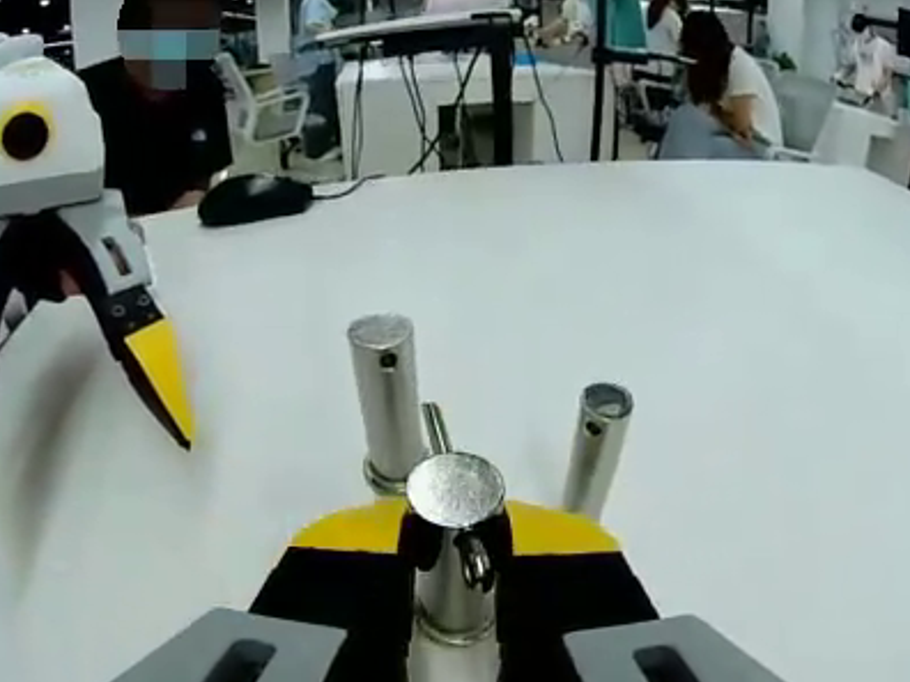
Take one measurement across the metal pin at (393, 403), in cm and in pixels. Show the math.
True size ≈ 1.8 cm
Edge pixels: (362, 407), (417, 401)
Size in pixels = √((417 − 362)² + (407 − 401)²) = 55 px
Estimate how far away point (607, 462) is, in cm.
11.6
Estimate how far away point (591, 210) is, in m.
0.411
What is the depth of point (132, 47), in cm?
72.6
